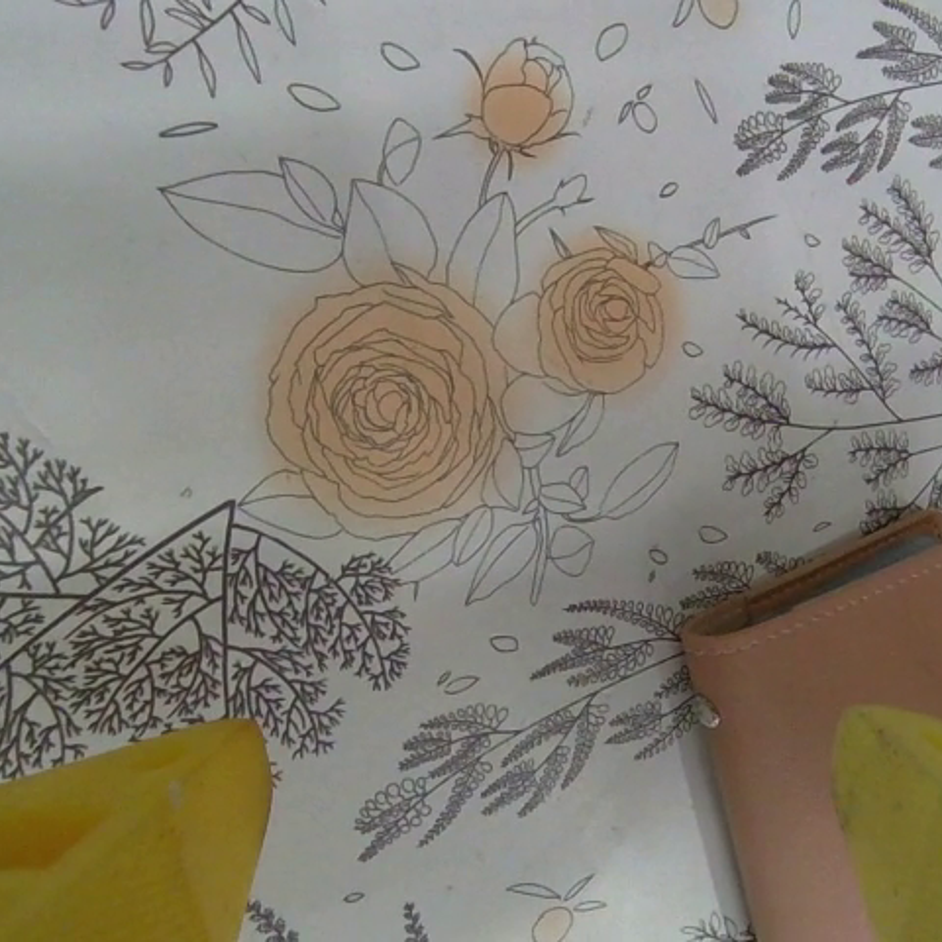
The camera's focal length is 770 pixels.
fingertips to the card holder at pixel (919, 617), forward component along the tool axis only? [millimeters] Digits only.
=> 53
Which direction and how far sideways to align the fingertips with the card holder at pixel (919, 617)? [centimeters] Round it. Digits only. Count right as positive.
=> 7
